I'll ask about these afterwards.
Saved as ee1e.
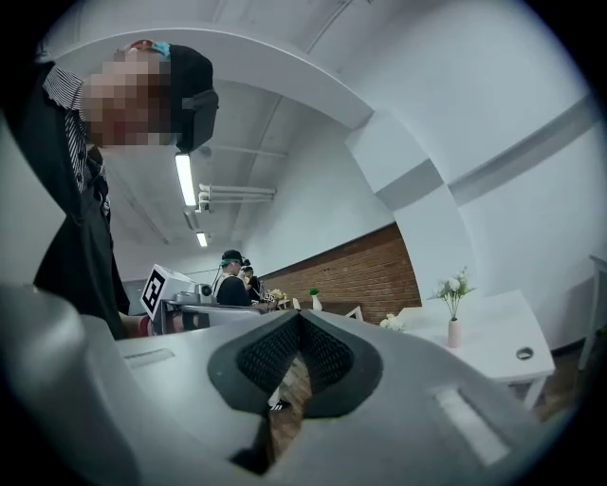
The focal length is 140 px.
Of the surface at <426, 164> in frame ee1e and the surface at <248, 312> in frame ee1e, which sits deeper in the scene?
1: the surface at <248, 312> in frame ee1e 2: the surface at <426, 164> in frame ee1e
2

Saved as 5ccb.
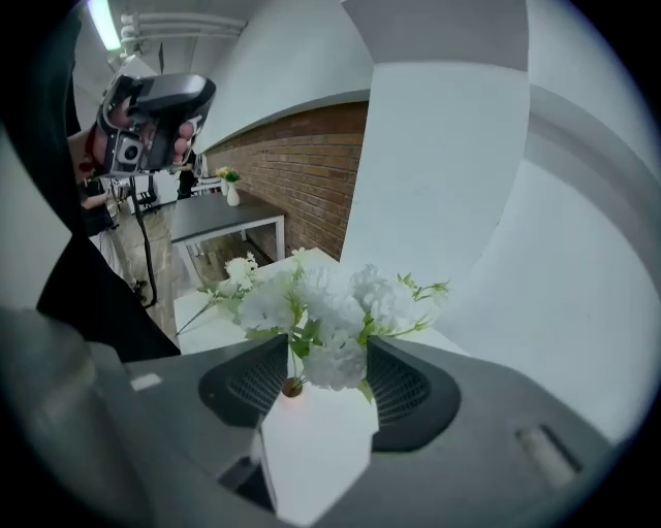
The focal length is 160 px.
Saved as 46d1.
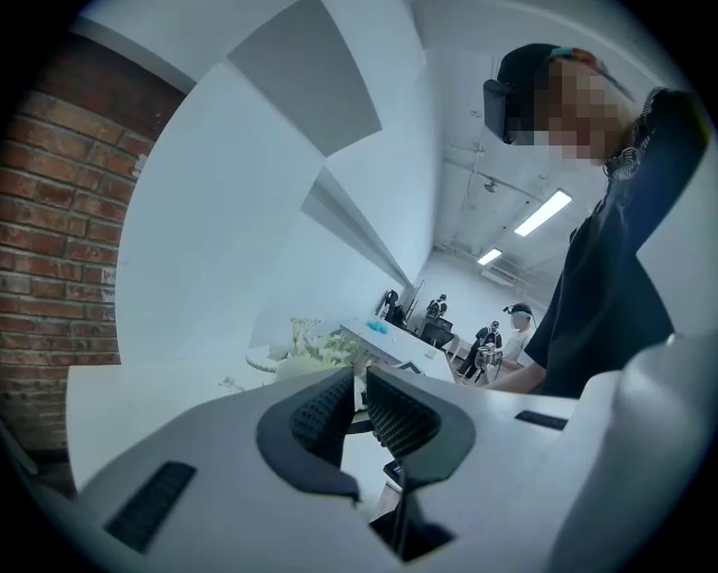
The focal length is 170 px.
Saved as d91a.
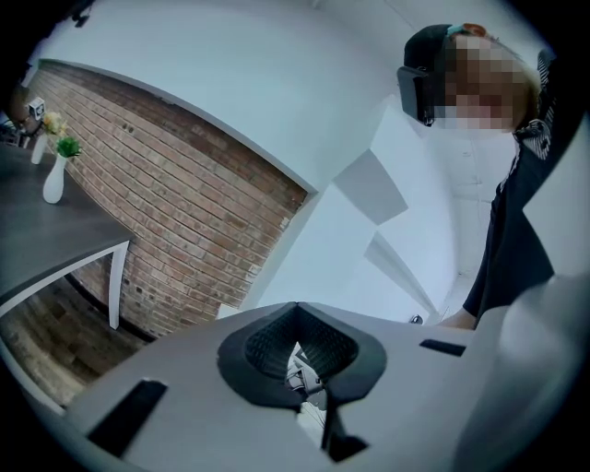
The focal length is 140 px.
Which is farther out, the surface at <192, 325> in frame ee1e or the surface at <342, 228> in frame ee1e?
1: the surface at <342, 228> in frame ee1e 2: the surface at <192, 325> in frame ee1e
1

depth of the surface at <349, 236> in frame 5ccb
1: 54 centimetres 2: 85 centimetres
1

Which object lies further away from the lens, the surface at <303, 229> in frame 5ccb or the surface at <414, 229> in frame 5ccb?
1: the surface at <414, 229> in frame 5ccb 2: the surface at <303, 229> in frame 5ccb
2

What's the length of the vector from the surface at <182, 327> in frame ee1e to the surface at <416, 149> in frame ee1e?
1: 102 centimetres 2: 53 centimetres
1

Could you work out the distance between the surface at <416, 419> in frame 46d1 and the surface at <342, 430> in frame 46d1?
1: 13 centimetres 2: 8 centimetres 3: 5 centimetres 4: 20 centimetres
3

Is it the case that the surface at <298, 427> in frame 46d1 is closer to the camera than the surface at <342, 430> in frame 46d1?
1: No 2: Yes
2

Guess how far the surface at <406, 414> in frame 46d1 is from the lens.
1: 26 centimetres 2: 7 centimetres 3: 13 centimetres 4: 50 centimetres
2

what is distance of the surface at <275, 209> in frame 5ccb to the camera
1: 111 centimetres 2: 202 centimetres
1

